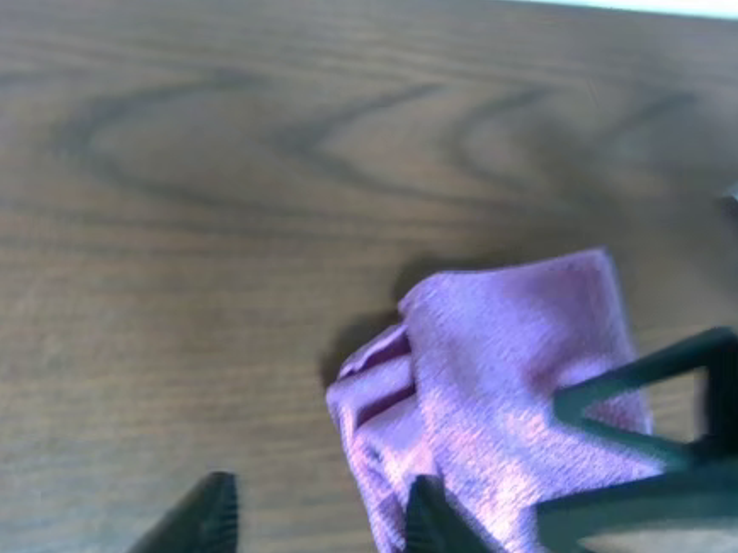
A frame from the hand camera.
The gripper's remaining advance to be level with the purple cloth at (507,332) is 16 cm.
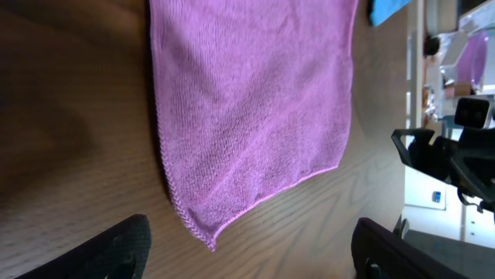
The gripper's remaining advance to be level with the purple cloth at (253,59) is 14 cm.
